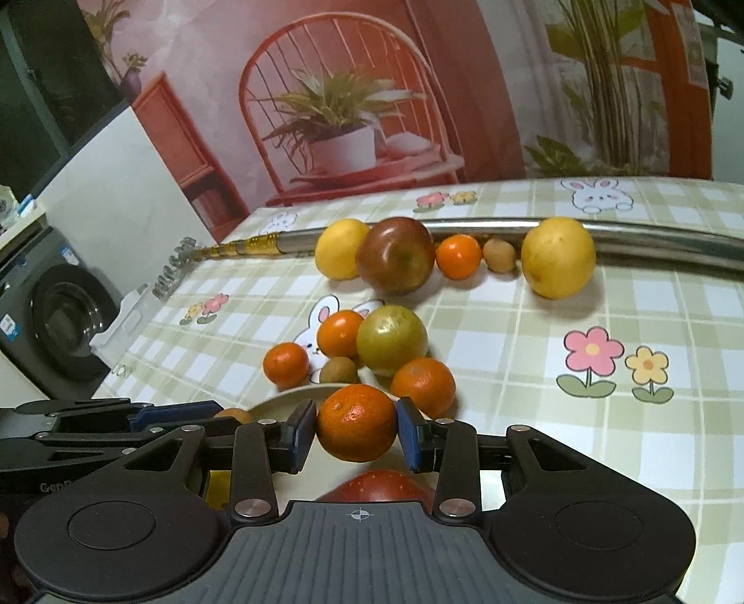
Input: Is the breadth of the apple @ (396, 256) smaller than 100 millimeters? Yes or no?
Output: Yes
